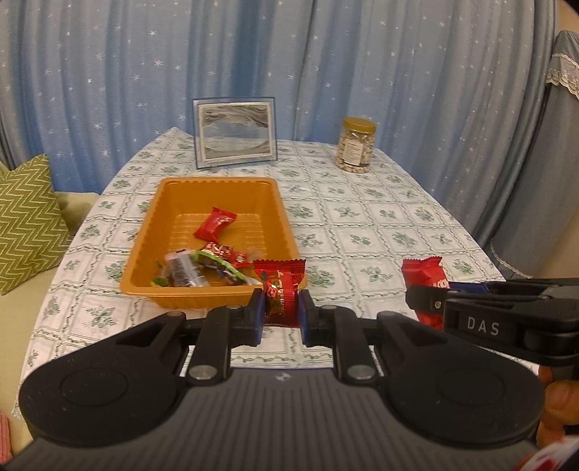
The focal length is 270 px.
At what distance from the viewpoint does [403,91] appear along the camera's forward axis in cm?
88.2

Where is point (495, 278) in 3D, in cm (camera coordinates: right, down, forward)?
(42.5, 9.8, 40.8)

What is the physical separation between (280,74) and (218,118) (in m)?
0.305

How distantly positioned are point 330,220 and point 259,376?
0.470 m

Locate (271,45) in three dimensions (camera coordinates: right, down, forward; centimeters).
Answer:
(-3.3, -55.7, 68.1)

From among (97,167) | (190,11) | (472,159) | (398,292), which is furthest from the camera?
(472,159)

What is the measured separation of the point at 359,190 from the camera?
2.038 feet

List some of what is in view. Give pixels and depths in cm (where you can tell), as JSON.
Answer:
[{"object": "small red candy", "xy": [280, 290], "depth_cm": 15.3}, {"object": "tablecloth", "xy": [380, 217], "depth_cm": 54.1}, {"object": "green zigzag cushion", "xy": [25, 221]}, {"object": "orange tray", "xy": [214, 185], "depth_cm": 47.0}]

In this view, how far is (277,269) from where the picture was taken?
16.6 cm

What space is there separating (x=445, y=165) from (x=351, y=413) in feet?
3.937

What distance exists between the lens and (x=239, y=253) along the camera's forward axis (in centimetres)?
40.4

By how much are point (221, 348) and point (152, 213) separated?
34.7 centimetres

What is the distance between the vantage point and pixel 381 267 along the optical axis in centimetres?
42.1

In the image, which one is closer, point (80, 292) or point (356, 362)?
point (356, 362)

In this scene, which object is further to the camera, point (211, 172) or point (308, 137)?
point (308, 137)

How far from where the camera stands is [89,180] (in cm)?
92.0

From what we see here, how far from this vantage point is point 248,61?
30.74 inches

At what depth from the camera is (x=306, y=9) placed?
62.4 cm
